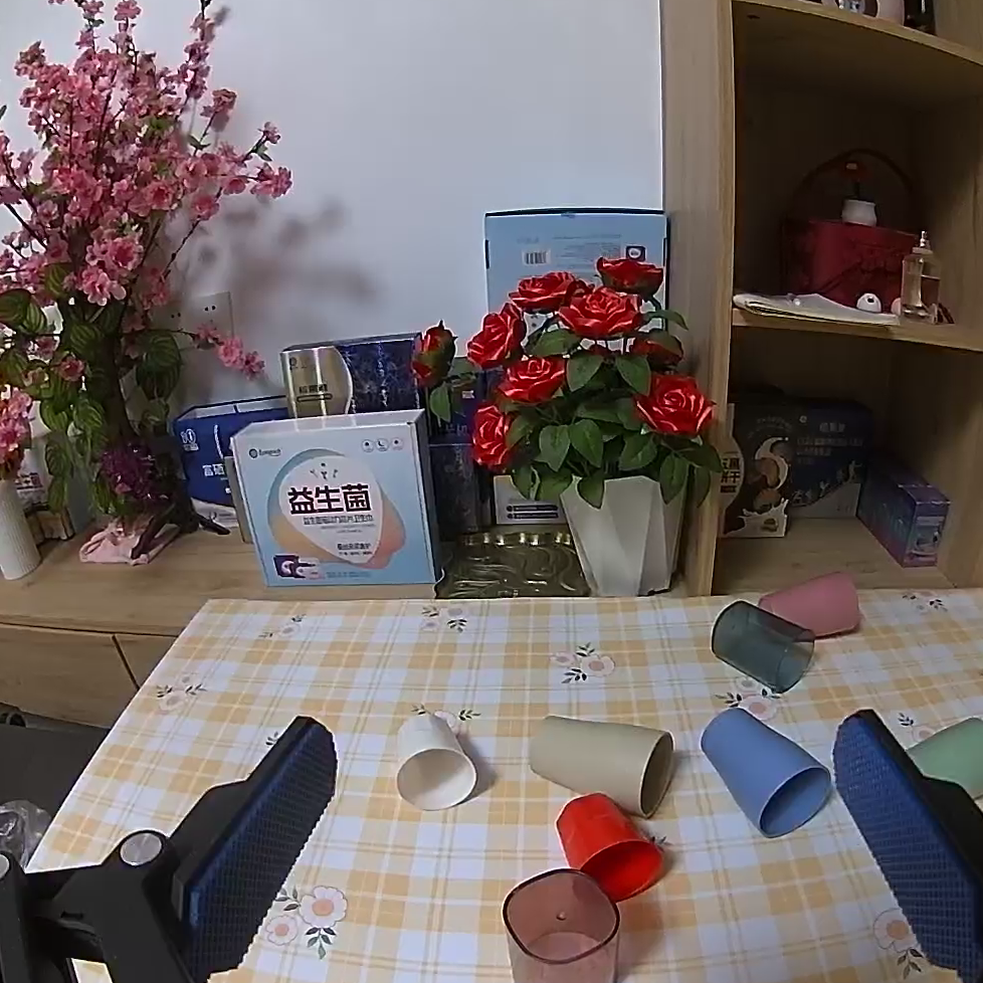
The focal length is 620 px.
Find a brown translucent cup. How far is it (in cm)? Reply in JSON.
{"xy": [560, 918], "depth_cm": 34.8}
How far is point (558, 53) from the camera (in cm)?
77.6
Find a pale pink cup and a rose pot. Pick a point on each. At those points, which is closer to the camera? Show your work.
Pale pink cup: pixel (822, 604), depth: about 66.2 cm
Rose pot: pixel (626, 541), depth: about 75.9 cm
Depths: 66.2 < 75.9
Closer: pale pink cup
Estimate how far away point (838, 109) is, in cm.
77.3
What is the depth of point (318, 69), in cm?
76.1
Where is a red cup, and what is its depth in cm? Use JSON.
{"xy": [604, 845], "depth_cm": 37.8}
